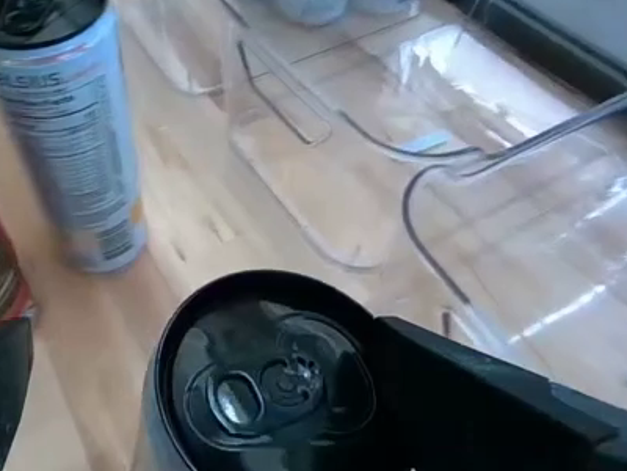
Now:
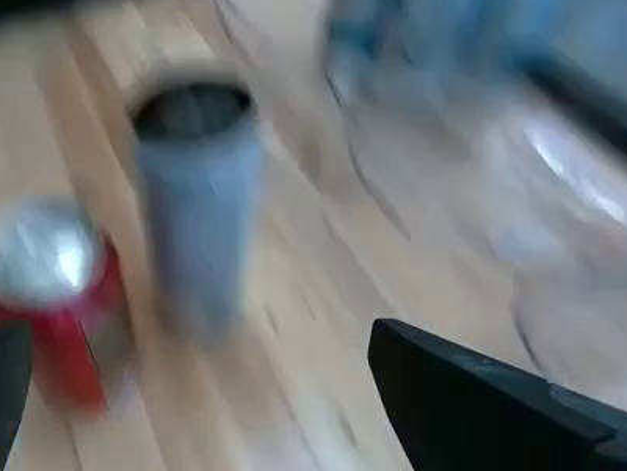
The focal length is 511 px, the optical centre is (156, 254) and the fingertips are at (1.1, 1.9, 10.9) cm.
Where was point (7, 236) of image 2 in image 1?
out of view
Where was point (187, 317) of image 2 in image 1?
[86, 256]
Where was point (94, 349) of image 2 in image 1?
out of view
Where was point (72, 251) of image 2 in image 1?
out of view
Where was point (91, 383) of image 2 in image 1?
out of view
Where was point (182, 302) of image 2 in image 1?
[78, 239]
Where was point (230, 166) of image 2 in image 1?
[92, 63]
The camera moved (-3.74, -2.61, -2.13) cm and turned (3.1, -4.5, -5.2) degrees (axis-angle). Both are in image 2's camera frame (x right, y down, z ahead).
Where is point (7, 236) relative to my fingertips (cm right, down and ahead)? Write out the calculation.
In image 1: out of view, so can't triangulate
Depth by eye ≈ 23.2 cm
Right of the camera = (x − centre x) × depth ÷ focal length = (7 − 156) × 23.2 ÷ 511 = -6.8 cm
Down from the camera = (y − centre y) × depth ÷ focal length = (236 − 254) × 23.2 ÷ 511 = -0.8 cm
From the fingertips = (right, down, depth) − fingertips = (-6.8, -0.8, 23.2) − (1.1, 1.9, 10.9) = (-7.9, -2.7, 12.3) cm
Between the fingers? no
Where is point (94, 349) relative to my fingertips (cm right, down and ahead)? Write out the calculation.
In image 1: out of view, so can't triangulate
Depth by eye ≈ 23.1 cm
Right of the camera = (x − centre x) × depth ÷ focal length = (94 − 156) × 23.1 ÷ 511 = -2.8 cm
Down from the camera = (y − centre y) × depth ÷ focal length = (349 − 254) × 23.1 ÷ 511 = 4.3 cm
From the fingertips = (right, down, depth) − fingertips = (-2.8, 4.3, 23.1) − (1.1, 1.9, 10.9) = (-3.9, 2.4, 12.2) cm
Between the fingers? no
